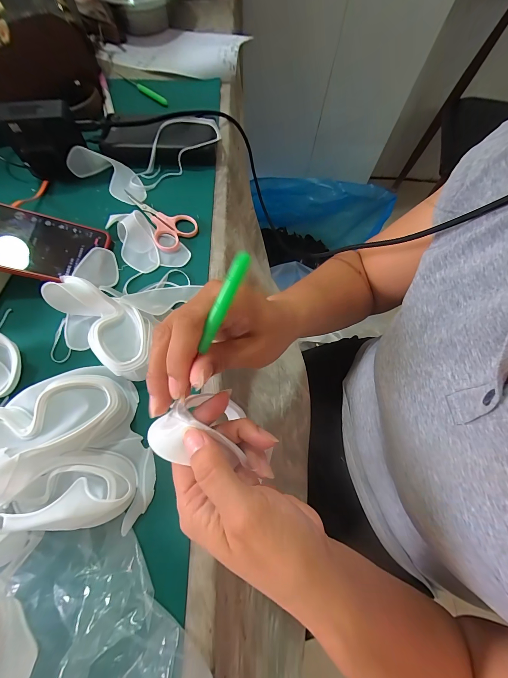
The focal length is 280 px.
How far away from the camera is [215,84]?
17.96 inches

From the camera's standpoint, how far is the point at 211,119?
385 mm

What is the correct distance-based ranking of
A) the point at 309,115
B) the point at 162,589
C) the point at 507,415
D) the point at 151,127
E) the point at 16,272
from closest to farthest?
the point at 507,415 → the point at 162,589 → the point at 16,272 → the point at 151,127 → the point at 309,115

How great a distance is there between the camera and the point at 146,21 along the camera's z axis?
456mm

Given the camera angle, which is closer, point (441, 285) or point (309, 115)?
point (441, 285)

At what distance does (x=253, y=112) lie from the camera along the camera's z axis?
75.2cm

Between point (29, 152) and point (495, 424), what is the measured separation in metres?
0.533

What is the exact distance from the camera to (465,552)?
18.2cm

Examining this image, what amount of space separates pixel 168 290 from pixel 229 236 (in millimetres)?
113

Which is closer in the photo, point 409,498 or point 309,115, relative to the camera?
point 409,498

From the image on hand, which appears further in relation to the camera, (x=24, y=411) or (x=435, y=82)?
(x=435, y=82)

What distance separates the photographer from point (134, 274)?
1.084 feet

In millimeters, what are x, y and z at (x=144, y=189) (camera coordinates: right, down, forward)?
(-147, -202, 372)

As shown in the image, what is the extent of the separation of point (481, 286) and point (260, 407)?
271 millimetres

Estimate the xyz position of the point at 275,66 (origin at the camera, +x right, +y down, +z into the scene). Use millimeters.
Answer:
(46, -589, 595)

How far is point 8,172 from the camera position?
1.235 feet

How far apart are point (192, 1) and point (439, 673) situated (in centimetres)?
91.5

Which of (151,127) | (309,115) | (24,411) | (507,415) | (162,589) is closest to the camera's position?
(507,415)

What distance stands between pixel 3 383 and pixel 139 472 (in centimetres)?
16.6

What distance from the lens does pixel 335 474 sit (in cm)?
61.6

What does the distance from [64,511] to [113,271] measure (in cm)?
24.3

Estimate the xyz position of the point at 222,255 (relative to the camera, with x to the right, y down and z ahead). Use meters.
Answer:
(-0.039, -0.104, 0.343)

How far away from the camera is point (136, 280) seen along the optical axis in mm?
327
